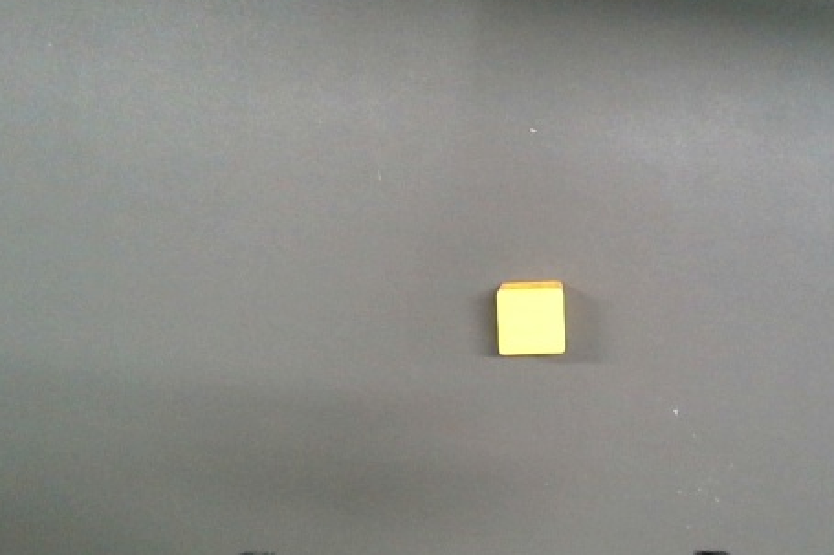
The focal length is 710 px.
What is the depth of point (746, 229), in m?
0.568
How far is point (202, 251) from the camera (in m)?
0.593
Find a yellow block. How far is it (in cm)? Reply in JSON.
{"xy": [532, 310], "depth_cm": 53.6}
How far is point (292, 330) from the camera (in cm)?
60.0
